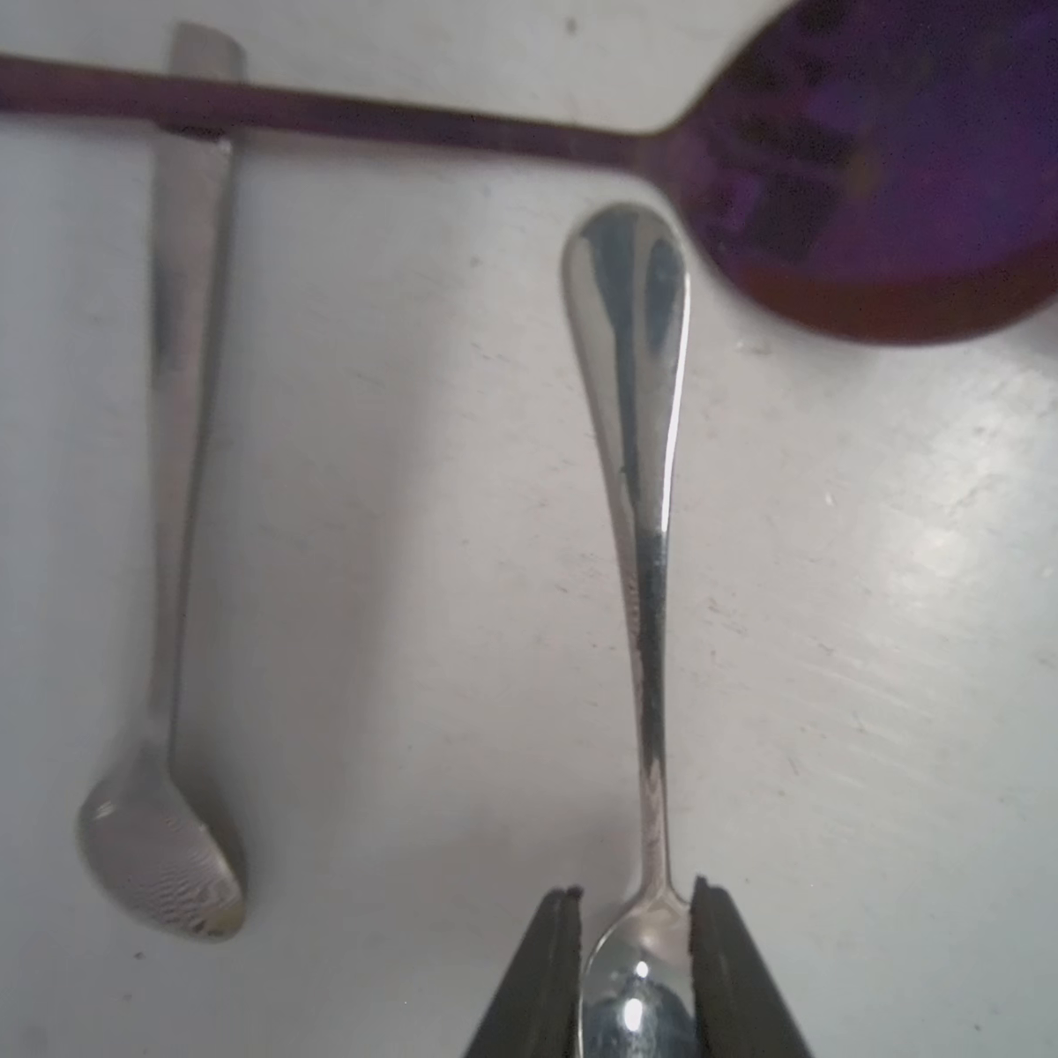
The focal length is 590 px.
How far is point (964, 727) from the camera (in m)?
0.107
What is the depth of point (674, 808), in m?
0.118
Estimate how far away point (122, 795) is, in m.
0.131
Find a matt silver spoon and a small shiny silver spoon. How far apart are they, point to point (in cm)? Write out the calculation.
Matt silver spoon: at (181, 456), depth ≈ 10.6 cm
Small shiny silver spoon: at (635, 456), depth ≈ 9.8 cm
Offset across the image ≈ 8.1 cm
Depth offset = 10.6 - 9.8 = 0.8 cm
Total distance = √(offset across the image² + depth offset²) = √(8.1² + 0.8²) = 8.1 cm
